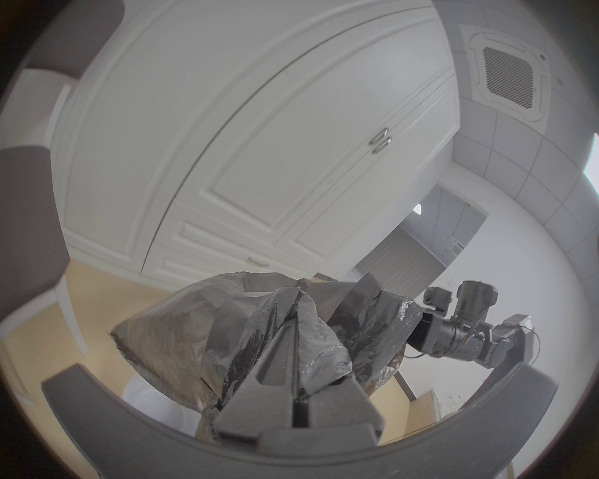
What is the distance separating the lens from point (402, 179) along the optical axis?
0.722 m

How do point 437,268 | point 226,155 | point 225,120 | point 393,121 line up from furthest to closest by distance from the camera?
1. point 437,268
2. point 393,121
3. point 226,155
4. point 225,120

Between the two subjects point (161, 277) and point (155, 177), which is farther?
point (161, 277)

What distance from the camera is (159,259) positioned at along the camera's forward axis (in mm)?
461

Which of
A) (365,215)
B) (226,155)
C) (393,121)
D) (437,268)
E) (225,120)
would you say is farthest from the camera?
(437,268)

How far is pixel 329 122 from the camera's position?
41.3 cm

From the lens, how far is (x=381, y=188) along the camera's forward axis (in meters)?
0.701

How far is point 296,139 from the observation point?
1.366 ft

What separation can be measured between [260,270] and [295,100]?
640 mm

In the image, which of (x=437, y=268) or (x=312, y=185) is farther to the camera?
(x=437, y=268)

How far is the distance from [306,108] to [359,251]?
83.79 inches

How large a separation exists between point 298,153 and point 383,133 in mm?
352

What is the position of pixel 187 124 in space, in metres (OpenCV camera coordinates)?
(-0.258, -0.267, 0.276)

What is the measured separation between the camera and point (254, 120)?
339mm

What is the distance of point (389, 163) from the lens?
614mm

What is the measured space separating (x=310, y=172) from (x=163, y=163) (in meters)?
0.426

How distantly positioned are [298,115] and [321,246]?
1.901ft

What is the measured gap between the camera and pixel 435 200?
10.101 feet

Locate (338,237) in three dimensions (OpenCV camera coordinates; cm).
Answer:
(20.2, -1.3, 81.6)

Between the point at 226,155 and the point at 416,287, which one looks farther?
the point at 416,287

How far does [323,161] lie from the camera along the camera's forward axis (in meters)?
0.498

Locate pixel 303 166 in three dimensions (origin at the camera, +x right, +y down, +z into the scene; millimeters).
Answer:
(13, -232, 483)

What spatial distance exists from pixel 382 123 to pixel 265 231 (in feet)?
1.953
